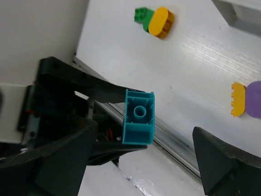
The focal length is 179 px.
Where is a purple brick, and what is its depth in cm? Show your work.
Pixel: (258, 99)
Opposite edges: (258, 118), (259, 81)
Size in the image = √((259 − 258)² + (118 − 81)²) = 37 px
Actual size ≈ 6.2 cm
Distance = focal length × actual size ÷ size in the image = 179 × 6.2 ÷ 37 = 30.0 cm
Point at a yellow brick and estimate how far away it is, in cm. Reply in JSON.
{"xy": [161, 22], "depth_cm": 39.1}
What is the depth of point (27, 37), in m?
0.537
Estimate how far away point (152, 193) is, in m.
0.479
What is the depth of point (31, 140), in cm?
16.6
